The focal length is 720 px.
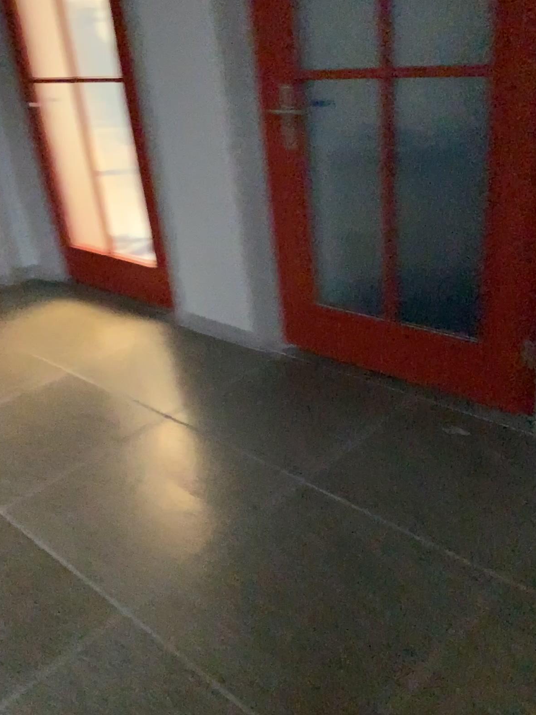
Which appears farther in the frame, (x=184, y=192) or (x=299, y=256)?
(x=184, y=192)

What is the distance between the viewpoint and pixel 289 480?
2291mm

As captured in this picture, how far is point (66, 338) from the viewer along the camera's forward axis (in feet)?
11.5

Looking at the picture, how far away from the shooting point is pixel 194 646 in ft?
5.67

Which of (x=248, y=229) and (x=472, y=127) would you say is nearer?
(x=472, y=127)

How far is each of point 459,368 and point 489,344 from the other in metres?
0.17

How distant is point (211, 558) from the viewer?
2000mm

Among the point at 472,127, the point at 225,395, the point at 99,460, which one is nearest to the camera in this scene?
the point at 472,127

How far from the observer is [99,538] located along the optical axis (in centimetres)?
213

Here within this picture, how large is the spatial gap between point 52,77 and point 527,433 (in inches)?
114

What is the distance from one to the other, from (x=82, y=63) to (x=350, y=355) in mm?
1945

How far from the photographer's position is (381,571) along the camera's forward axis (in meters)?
1.88

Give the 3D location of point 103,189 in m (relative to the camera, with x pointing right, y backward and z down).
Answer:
(-0.87, -3.81, -0.89)

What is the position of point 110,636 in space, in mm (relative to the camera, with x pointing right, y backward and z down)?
(-388, -1787, 685)

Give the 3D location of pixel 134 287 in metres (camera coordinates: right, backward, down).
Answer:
(-0.70, -3.79, -0.37)

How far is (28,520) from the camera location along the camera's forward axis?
2.24 metres

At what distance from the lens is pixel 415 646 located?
1656 millimetres

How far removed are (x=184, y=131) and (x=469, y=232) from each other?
131 cm

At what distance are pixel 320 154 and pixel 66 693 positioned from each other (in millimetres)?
2366

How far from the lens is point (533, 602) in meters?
1.73

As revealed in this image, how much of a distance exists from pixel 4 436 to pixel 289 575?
4.44 feet

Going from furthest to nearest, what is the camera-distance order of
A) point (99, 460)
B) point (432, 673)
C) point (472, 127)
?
point (99, 460)
point (472, 127)
point (432, 673)

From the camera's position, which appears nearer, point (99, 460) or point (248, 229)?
point (99, 460)
